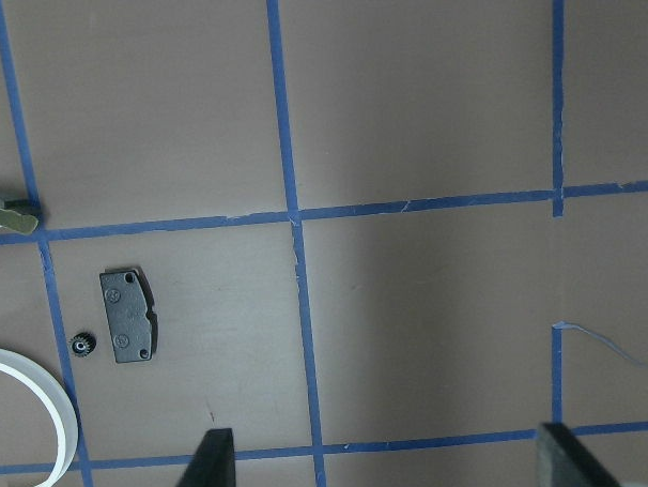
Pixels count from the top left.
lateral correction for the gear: left
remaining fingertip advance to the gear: 31.0 cm
